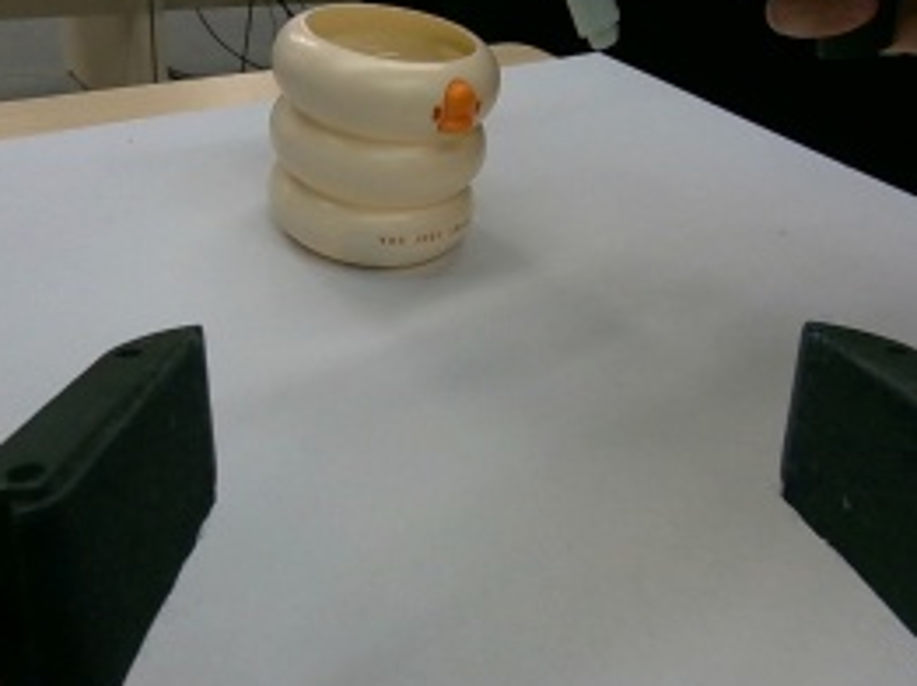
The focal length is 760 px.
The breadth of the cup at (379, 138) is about 3.8 in.
